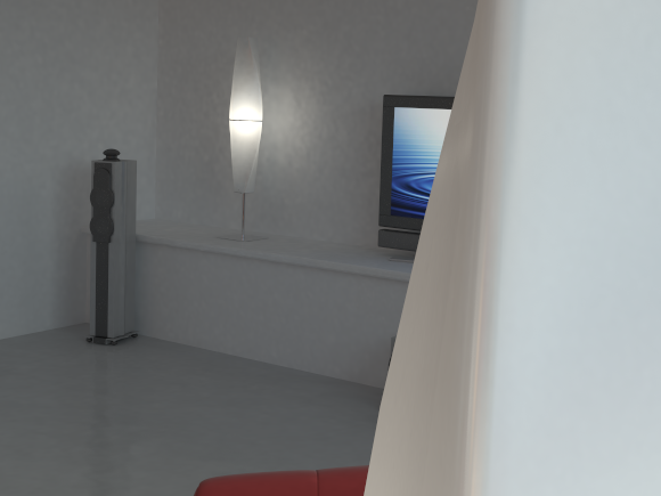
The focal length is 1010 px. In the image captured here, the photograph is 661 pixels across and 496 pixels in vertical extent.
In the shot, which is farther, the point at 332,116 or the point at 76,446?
the point at 332,116

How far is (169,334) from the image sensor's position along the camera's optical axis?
20.9ft

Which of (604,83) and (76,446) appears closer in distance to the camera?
(604,83)

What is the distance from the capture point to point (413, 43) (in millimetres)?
5818

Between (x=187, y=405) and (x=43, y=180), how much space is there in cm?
211

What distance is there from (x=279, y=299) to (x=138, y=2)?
2.44 meters

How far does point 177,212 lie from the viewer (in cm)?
709

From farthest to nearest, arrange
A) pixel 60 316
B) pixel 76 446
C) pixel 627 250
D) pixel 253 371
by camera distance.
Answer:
pixel 60 316, pixel 253 371, pixel 76 446, pixel 627 250

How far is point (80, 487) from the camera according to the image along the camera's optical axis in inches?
158

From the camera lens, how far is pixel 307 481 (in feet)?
7.35

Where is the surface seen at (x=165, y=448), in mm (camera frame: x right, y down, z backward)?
(-706, 862, -4457)

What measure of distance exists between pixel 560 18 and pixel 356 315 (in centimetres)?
524

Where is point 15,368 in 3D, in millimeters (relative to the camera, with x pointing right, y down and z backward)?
(-1716, 655, -5675)

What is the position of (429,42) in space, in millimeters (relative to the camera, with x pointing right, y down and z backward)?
(567, -1182, -5751)

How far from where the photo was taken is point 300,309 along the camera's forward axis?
226 inches

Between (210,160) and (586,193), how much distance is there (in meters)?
6.66

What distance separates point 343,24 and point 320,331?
73.9 inches

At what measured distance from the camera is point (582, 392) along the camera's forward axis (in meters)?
0.28

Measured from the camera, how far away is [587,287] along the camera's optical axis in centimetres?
28

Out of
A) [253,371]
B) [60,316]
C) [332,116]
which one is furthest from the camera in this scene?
[60,316]

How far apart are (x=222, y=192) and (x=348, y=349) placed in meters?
1.76

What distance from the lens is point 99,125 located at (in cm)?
674

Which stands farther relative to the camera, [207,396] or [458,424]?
[207,396]
